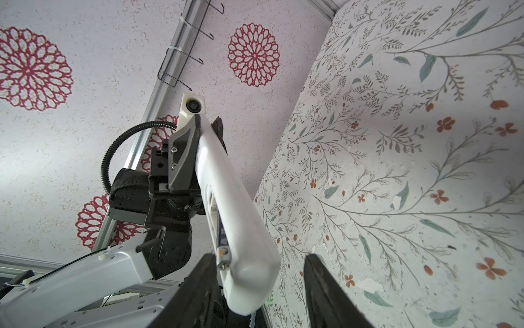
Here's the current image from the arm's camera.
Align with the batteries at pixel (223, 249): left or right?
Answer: left
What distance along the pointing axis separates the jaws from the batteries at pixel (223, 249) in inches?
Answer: 0.4
